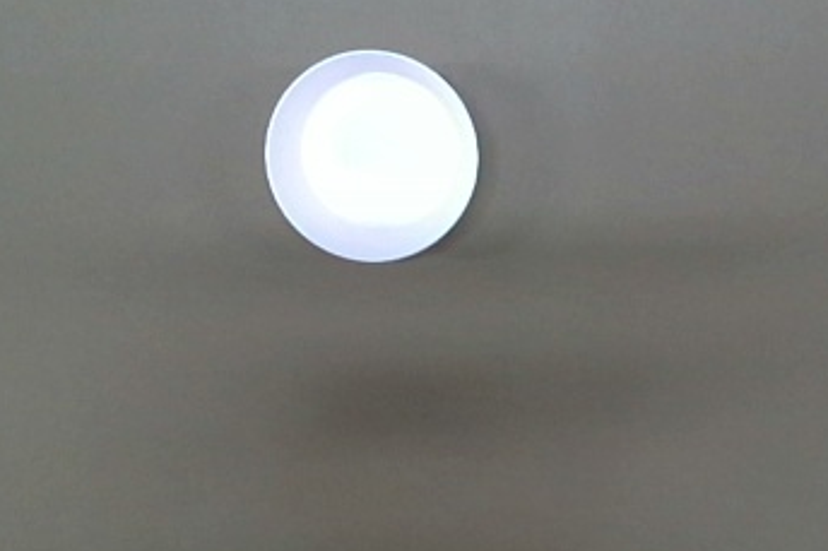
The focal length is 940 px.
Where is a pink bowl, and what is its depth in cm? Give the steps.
Location: (371, 155)
Opposite edges: (265, 157), (477, 157)
Size in pixels = 477 - 265 = 212 px
Real size ≈ 12.4 cm
Distance from the camera = focal length * real size / size in pixels = 940 * 12.4 / 212 = 55.0 cm
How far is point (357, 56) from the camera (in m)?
0.548
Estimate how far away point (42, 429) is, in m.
0.606
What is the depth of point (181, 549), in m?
0.625
